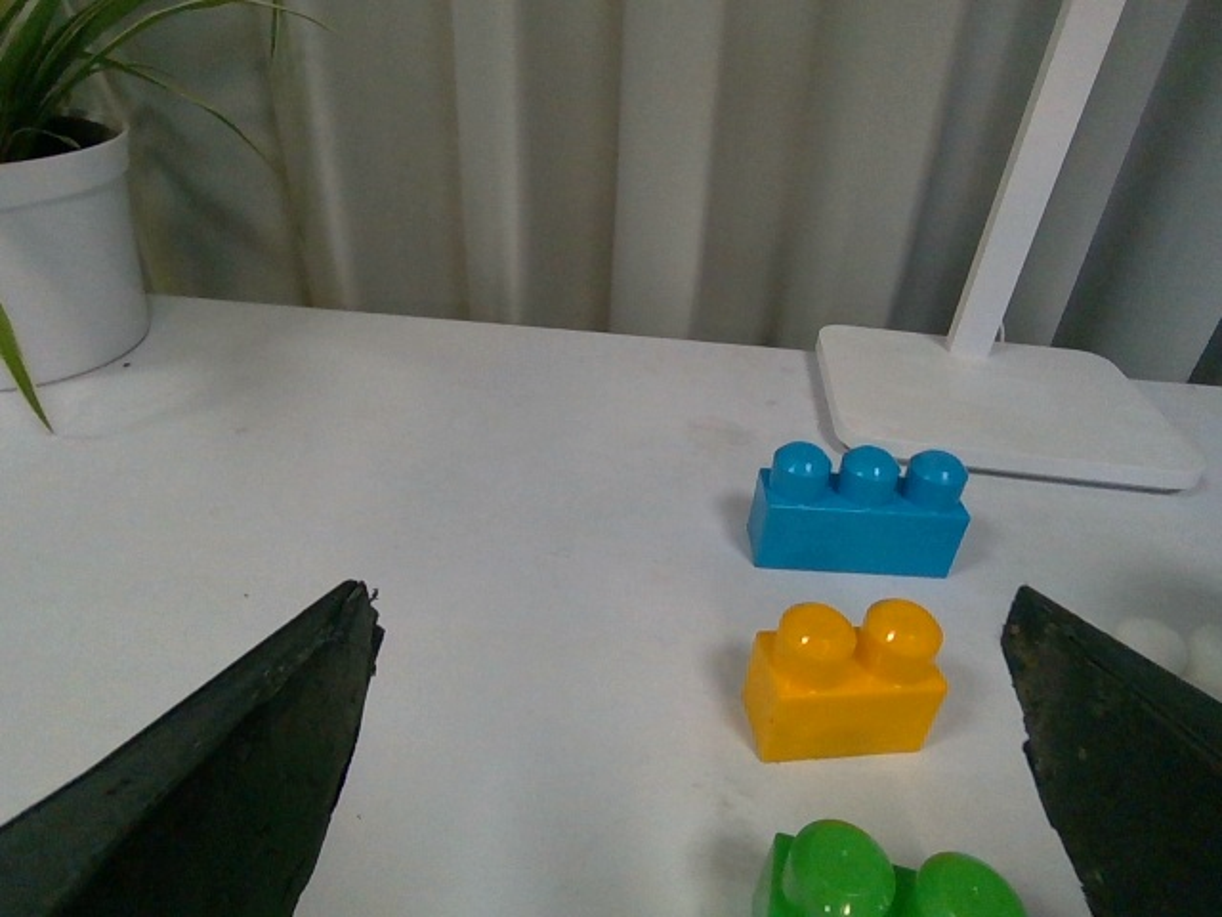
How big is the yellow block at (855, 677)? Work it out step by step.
Actual size ~ 6.9 cm
Endpoints: (746, 686), (938, 671)
Size in pixels = sqrt((938 - 746)**2 + (686 - 671)**2) = 193 px
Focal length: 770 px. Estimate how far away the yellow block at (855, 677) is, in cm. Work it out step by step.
Distance = focal length * actual size / size in pixels = 770 * 6.9 / 193 = 27.5 cm
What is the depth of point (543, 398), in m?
0.515
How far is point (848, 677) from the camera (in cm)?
26.8
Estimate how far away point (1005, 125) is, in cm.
55.0
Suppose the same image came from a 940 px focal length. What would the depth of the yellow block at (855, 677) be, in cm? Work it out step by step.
Distance = focal length * actual size / size in pixels = 940 * 6.9 / 193 = 33.6 cm
